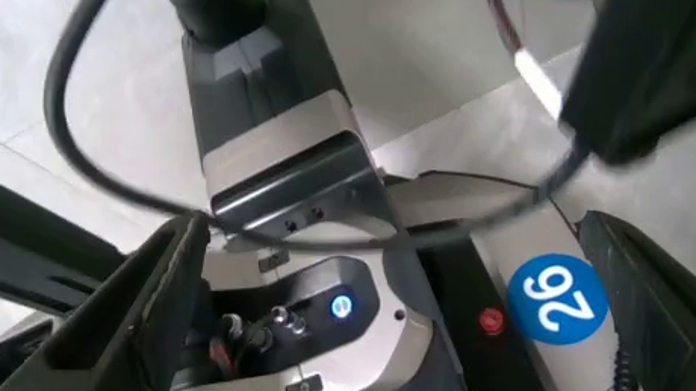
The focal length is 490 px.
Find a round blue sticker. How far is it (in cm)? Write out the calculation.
Position in the image: (556, 291)
Endpoints: (536, 258), (577, 341)
Size in the image = sqrt((577 - 536)**2 + (341 - 258)**2) = 93 px
Actual size ~ 9.5 cm
Distance = focal length * actual size / size in the image = 490 * 9.5 / 93 = 50.1 cm
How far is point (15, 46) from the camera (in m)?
0.600
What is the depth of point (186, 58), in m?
0.549
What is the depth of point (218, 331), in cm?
39.1
